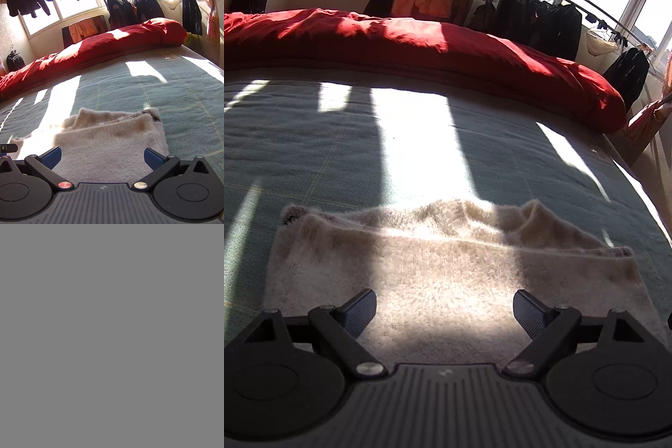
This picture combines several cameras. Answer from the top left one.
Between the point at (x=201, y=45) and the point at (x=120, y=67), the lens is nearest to the point at (x=120, y=67).
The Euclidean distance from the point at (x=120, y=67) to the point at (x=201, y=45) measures 194.0 centimeters.
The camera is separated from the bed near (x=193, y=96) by 34.0 centimeters.
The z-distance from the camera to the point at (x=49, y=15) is 174.8 centimeters.
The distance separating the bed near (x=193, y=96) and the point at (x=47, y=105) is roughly 58.6 centimeters.
